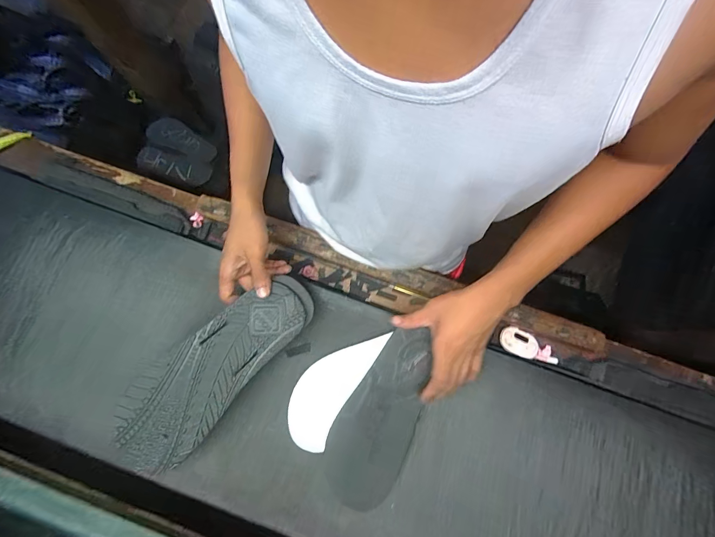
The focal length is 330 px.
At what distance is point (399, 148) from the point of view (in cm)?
25.7

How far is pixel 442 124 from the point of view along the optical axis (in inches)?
8.72

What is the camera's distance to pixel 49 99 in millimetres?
1389

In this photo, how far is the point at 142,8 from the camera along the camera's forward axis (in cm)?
154.4

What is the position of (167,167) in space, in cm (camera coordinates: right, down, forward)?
(-60.5, -32.1, 105.1)

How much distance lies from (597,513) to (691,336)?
1039 millimetres

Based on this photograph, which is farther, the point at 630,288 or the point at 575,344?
the point at 630,288

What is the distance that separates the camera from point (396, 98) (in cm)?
21.6

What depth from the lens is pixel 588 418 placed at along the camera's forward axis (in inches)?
18.52

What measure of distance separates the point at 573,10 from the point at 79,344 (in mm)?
642

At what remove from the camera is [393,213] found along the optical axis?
0.347m

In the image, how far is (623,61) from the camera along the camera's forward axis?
0.171m

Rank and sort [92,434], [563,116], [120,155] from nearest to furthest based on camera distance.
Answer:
[563,116] < [92,434] < [120,155]

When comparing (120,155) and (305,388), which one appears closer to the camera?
(305,388)

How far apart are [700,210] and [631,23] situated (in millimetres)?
1542

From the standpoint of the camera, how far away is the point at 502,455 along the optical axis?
467 millimetres

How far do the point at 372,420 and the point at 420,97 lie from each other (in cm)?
40.3

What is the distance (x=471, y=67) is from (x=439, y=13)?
0.032 m

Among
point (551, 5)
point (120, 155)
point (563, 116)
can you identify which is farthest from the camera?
point (120, 155)

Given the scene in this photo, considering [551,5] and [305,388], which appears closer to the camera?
[551,5]

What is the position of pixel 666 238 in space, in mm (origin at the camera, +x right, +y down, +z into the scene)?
(1224, -119, 1310)

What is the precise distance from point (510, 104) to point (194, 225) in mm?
536

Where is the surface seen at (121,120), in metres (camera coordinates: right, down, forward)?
(-1.181, -0.737, 1.652)
